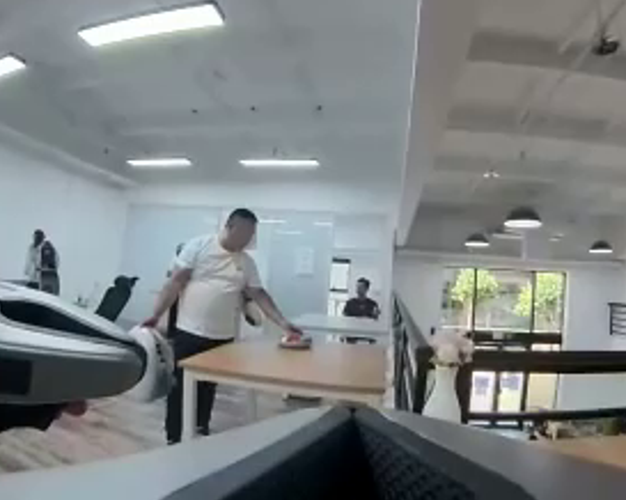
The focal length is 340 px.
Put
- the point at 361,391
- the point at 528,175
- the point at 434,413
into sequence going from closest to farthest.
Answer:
the point at 434,413 → the point at 361,391 → the point at 528,175

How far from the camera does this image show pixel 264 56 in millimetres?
3682

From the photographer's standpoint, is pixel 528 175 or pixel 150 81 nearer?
pixel 150 81

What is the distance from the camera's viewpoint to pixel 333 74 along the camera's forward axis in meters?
3.946

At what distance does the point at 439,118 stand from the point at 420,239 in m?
4.795

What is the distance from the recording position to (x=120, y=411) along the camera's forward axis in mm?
2524

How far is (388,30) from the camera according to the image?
3030 mm

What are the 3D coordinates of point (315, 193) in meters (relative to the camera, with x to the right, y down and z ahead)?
(0.031, -0.976, 5.983)

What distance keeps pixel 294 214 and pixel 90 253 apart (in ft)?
12.334

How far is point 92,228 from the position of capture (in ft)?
19.295

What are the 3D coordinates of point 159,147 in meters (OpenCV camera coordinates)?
(-2.958, -1.907, 6.270)

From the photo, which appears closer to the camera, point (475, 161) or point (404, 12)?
point (404, 12)

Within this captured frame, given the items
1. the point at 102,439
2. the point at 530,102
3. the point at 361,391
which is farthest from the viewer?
the point at 530,102

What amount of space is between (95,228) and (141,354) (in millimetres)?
6936

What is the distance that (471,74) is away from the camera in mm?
3492

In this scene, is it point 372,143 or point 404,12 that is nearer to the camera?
point 404,12

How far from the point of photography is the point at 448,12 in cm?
96.6

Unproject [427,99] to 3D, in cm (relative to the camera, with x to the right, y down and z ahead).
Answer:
(56.3, -75.2, 157.4)

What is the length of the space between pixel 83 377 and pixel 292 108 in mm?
5204

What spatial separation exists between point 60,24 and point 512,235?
25.407ft

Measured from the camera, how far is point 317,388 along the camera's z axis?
4.916 feet

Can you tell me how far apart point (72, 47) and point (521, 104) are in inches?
229.11

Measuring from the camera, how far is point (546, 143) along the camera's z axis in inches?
179.81
